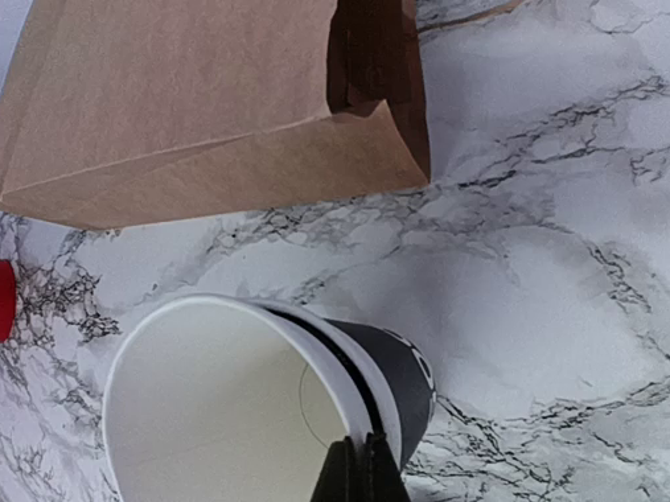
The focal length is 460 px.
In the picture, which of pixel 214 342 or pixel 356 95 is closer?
pixel 214 342

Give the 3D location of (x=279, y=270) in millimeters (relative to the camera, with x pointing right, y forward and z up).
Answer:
(-33, 272, -11)

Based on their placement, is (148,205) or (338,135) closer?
(338,135)

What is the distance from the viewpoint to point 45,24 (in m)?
0.273

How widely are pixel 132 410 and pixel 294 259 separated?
15.3cm

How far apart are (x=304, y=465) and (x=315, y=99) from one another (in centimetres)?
13.2

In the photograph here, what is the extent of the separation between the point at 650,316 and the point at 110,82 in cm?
28.0

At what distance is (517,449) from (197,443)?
14.6 centimetres

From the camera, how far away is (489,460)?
0.199 meters

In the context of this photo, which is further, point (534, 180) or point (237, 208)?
point (237, 208)

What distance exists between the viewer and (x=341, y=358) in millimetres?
110

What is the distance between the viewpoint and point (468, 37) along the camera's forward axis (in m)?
0.234

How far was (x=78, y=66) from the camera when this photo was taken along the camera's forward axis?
22.4 cm

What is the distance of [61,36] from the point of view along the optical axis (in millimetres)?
252

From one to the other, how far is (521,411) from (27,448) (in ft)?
1.684

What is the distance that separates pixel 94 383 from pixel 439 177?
32.8cm

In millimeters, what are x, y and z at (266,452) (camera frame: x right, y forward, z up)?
(-26, 158, -75)

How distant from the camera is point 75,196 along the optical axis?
10.57 inches

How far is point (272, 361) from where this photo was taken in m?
0.161

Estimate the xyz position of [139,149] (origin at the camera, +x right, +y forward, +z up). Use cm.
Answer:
(-8.1, 17.3, 4.1)

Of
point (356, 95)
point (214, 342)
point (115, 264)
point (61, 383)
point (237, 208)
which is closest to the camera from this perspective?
point (214, 342)

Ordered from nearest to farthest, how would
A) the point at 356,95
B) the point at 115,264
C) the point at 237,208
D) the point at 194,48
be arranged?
1. the point at 194,48
2. the point at 356,95
3. the point at 237,208
4. the point at 115,264

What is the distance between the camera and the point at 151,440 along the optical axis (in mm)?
130
